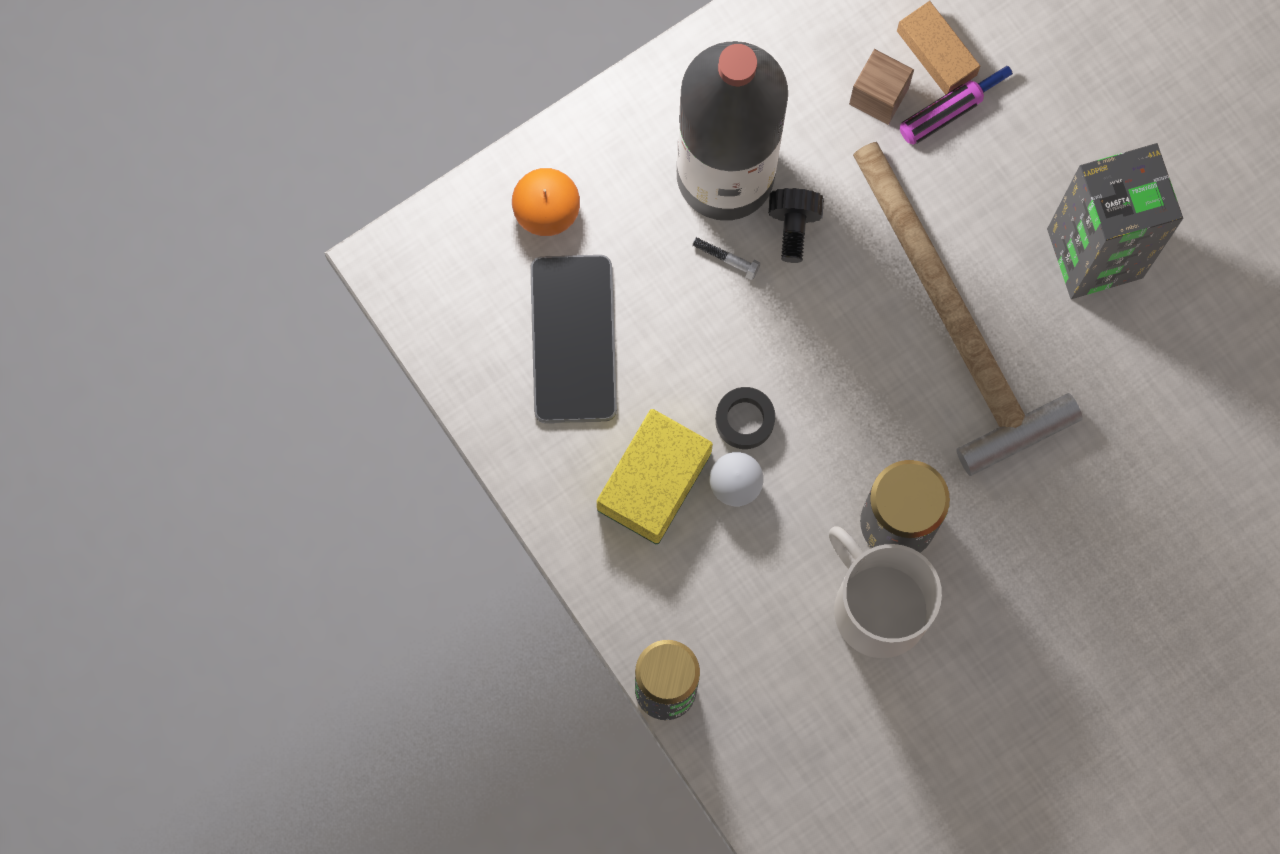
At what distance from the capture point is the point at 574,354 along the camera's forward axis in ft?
8.68

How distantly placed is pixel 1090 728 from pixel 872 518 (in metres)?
0.27

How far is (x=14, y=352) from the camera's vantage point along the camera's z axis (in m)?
3.58

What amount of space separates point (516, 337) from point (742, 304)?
0.661 ft

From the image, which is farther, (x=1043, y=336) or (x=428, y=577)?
(x=428, y=577)

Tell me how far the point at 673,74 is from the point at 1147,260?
455 millimetres

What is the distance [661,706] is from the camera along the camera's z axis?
2.48 m

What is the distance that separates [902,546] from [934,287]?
0.26 metres

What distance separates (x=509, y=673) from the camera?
3.51 meters

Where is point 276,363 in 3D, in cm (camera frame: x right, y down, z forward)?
(-43.1, -7.5, 358.2)

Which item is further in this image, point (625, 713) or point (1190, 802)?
point (625, 713)

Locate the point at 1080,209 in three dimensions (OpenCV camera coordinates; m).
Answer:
(0.368, -0.182, 2.527)

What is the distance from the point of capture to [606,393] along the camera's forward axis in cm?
264.0

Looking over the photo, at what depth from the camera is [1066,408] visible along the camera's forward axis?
262.0cm

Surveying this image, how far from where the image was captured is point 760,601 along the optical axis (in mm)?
2612

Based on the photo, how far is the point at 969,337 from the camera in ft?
8.64
